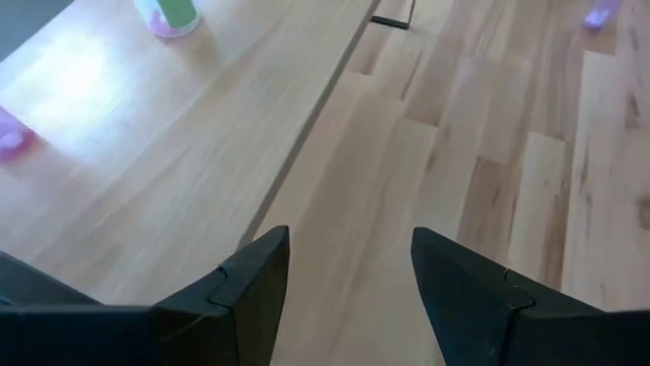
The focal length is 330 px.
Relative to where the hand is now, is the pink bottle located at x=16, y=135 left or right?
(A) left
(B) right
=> (A) left
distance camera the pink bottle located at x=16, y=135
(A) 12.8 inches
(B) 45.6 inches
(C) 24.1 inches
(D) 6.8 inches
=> (D) 6.8 inches
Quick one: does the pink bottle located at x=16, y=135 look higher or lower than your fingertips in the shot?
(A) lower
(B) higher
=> (B) higher
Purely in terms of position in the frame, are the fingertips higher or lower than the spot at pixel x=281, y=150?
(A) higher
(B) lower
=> (B) lower
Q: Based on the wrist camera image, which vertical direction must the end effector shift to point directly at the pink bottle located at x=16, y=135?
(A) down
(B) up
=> (B) up
